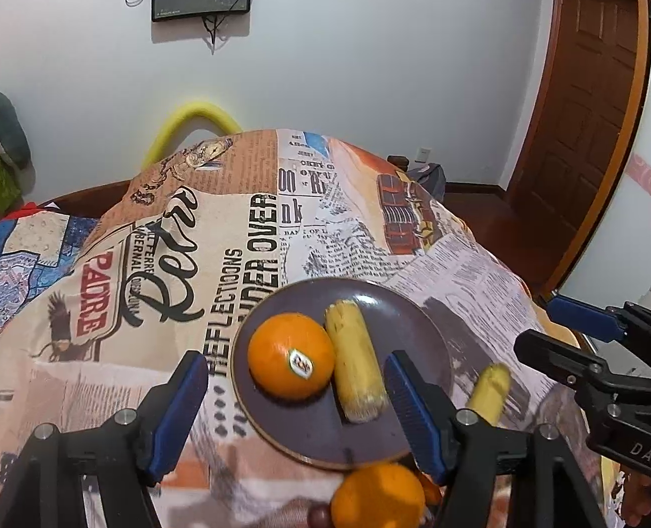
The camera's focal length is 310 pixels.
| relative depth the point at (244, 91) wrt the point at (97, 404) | 99.5 cm |
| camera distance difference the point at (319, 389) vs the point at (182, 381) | 13.9 cm |
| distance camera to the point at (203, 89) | 109.9 cm |
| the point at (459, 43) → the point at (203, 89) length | 137.7 cm |
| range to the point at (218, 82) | 110.5 cm |
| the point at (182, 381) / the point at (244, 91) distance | 139.2 cm |
